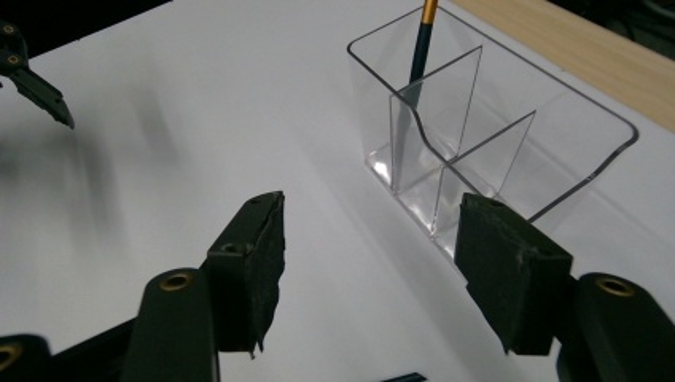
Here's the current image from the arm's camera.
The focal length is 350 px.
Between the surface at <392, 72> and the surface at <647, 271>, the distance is 19.1 cm.
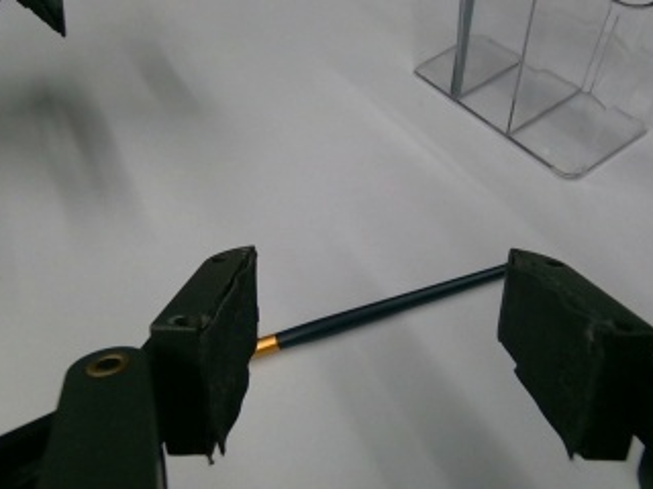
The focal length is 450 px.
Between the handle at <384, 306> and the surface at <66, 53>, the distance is 36.4 cm.
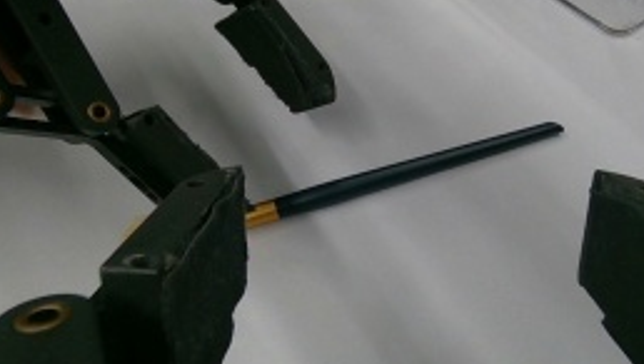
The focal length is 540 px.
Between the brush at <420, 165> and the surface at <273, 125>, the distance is 6.5 cm.
